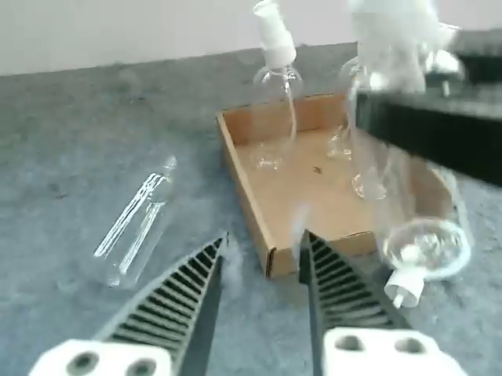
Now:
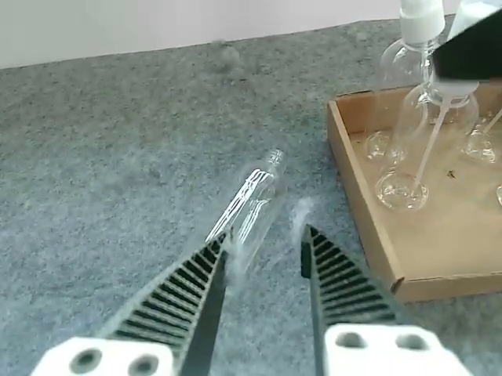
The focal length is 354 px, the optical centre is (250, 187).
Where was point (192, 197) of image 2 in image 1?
[94, 206]
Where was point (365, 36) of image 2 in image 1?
[250, 61]
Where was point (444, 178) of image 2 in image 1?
[312, 174]
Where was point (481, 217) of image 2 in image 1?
[339, 202]
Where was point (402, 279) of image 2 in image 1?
[274, 249]
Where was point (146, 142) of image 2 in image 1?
[44, 158]
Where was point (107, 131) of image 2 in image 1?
[3, 150]
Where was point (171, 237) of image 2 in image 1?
[73, 244]
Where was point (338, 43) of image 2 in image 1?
[227, 67]
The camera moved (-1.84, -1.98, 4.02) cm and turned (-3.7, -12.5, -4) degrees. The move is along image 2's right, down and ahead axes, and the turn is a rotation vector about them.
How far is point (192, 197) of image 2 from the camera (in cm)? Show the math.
Same point in image 1: (94, 206)
Lens distortion: small
With the camera's turn undone = (94, 206) rotated by (3.7, 12.5, 4) degrees = (179, 175)
Disparity in y = 175 - 197 = -22 px
Pixels from centre = 175 - 187 = -12 px
Depth = (focal length * move down - pixels from centre * move ahead) / disparity = (354 * (-1.98) - (-12) * 4.02) / (-22) = (-700.92 - (-48.24)) / (-22) = -652.68 / (-22) = 29.7 cm
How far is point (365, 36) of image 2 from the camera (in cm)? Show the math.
Same point in image 1: (250, 61)
Lens distortion: small
With the camera's turn undone = (250, 61) rotated by (3.7, 12.5, 4) degrees = (340, 34)
Disparity in x = 340 - 365 = -25 px
Pixels from centre = 340 - 250 = 90 px
Depth = (focal length * move right - pixels from centre * move ahead) / disparity = (354 * (-1.84) - 90 * 4.02) / (-25) = (-651.36 - 361.8) / (-25) = -1013.16 / (-25) = 40.5 cm
